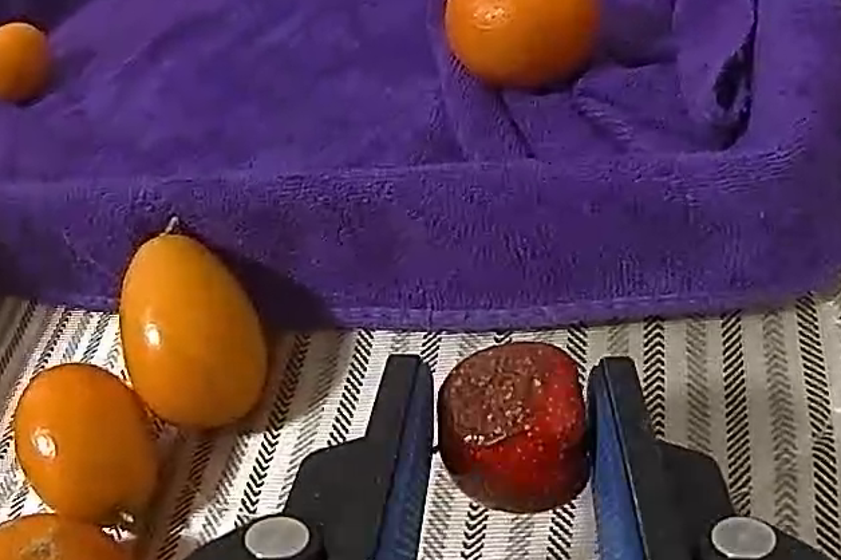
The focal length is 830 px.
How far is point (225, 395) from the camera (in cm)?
15.5
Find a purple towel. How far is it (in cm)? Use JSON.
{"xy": [259, 79], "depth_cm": 25.6}
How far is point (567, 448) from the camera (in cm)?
10.5
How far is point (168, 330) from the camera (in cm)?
15.3
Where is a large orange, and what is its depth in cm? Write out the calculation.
Pixel: (518, 19)
Edges: (445, 18), (597, 18)
Span in the image = 597 - 445 = 152 px
Physical span ≈ 4.0 cm
Distance from the camera = focal length * physical span / span in the image = 830 * 4.0 / 152 = 21.8 cm
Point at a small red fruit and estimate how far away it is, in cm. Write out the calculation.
Pixel: (510, 399)
Edges: (513, 343), (513, 511)
Span in the image = 511 - 343 = 168 px
Physical span ≈ 2.4 cm
Distance from the camera = focal length * physical span / span in the image = 830 * 2.4 / 168 = 11.9 cm
